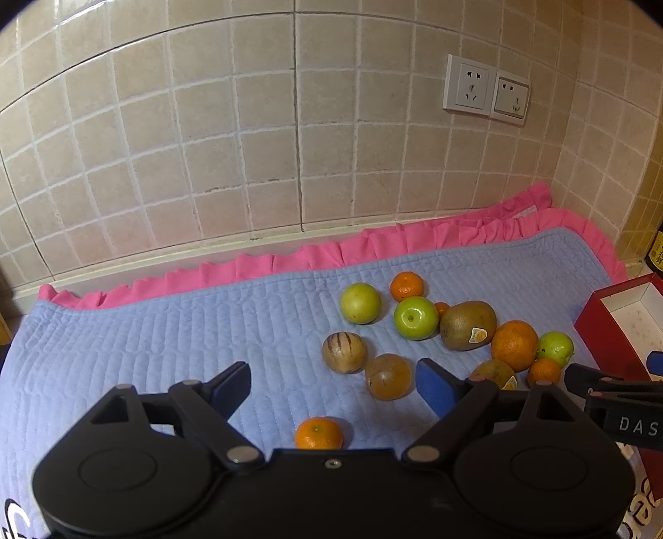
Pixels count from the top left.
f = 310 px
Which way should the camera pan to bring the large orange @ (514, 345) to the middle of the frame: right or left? right
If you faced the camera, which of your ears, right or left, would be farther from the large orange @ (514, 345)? right
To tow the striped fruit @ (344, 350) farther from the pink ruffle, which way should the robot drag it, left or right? left
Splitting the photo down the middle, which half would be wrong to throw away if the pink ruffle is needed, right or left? right
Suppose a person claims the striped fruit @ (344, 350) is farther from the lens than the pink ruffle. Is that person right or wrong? wrong
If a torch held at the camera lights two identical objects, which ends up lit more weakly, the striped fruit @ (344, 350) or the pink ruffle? the pink ruffle
